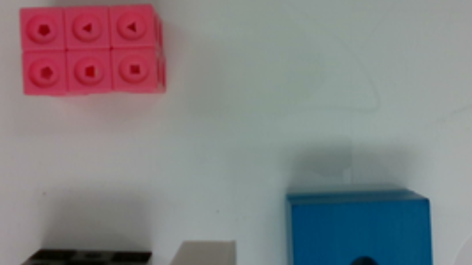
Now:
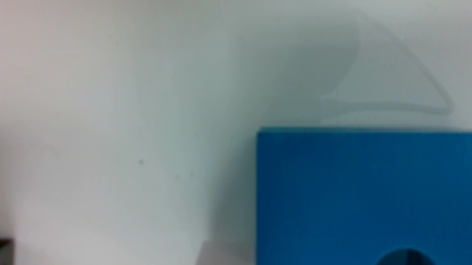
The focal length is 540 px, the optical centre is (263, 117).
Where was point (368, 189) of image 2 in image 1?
[336, 230]
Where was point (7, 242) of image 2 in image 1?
[150, 254]
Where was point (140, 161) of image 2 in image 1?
[217, 211]
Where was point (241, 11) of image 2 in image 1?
[271, 130]
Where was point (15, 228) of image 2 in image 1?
[152, 246]
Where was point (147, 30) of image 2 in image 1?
[221, 142]
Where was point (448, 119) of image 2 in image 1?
[385, 187]
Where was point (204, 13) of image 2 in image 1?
[251, 132]
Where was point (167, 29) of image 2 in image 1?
[231, 141]
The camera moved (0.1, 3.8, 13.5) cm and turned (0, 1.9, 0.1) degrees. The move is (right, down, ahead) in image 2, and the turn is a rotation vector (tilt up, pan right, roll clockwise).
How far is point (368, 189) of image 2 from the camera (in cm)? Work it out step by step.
In image 1: (336, 230)
Lens distortion: small
Without the rotation = (336, 230) rotated by (0, -1.9, -0.1) degrees = (318, 229)
Disparity in x = 318 - 368 = -50 px
Pixels from centre = 318 - 263 = 55 px
Depth = (focal length · move right - pixels from centre · move ahead) / disparity = (540 · 0.1 - 55 · 13.5) / (-50) = (54 - 742.5) / (-50) = -688.5 / (-50) = 13.8 cm
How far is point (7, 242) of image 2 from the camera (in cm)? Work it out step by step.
In image 1: (150, 254)
Lens distortion: small
Without the rotation = (150, 254) rotated by (0, -1.9, -0.1) degrees = (131, 255)
Disparity in x = 131 - 7 = 124 px
Pixels from centre = 131 - 263 = -132 px
Depth = (focal length · move right - pixels from centre · move ahead) / disparity = (540 · 0.1 - (-132) · 13.5) / 124 = (54 - (-1782)) / 124 = 1836 / 124 = 14.8 cm
